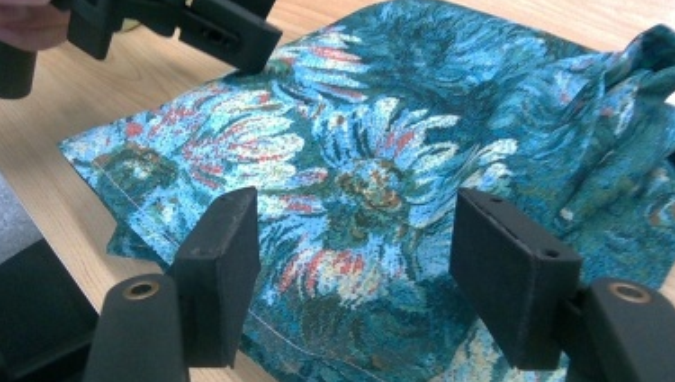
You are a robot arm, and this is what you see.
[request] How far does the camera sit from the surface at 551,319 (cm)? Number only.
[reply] 7.3
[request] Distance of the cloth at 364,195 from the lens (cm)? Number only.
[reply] 14.9
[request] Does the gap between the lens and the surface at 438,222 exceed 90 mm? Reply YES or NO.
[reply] YES
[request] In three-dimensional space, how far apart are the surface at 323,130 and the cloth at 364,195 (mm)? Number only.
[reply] 34
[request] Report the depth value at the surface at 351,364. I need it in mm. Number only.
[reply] 119
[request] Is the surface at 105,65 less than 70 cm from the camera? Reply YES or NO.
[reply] YES
